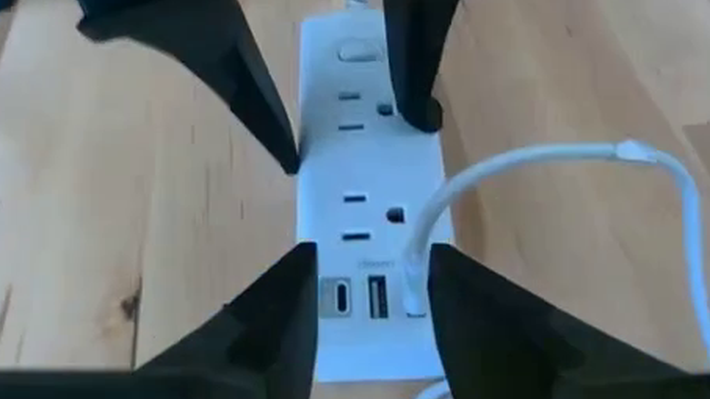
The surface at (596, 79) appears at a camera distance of 22 cm.
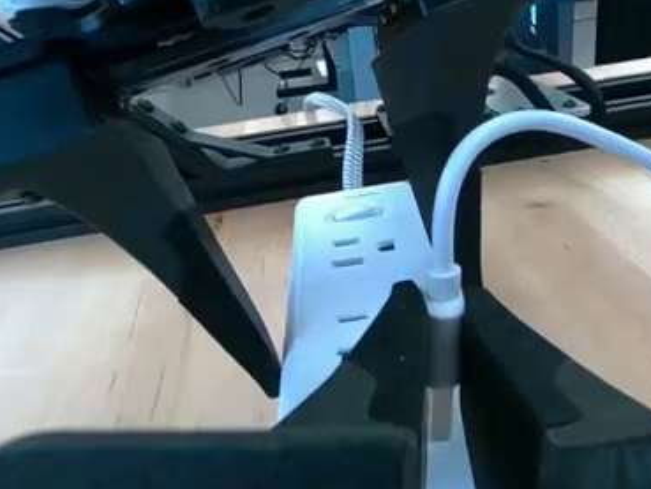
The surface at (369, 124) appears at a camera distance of 35 cm.
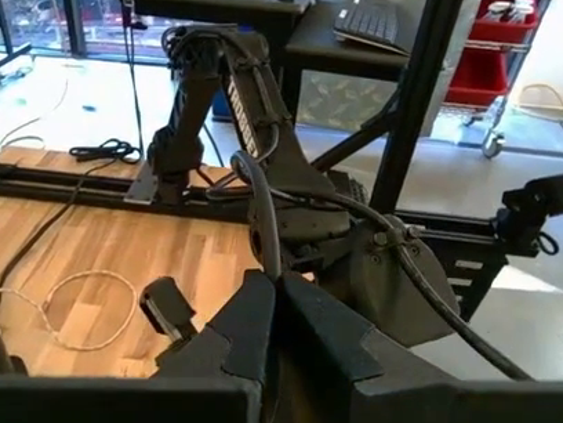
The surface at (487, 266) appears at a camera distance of 88 cm.
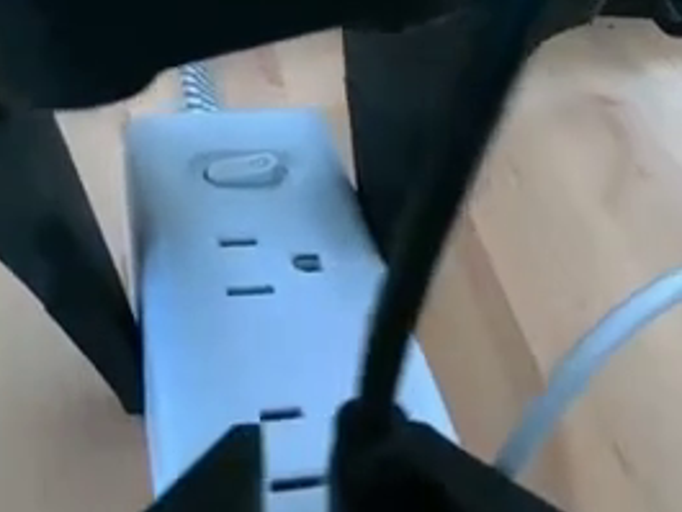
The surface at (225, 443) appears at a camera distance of 9 cm.
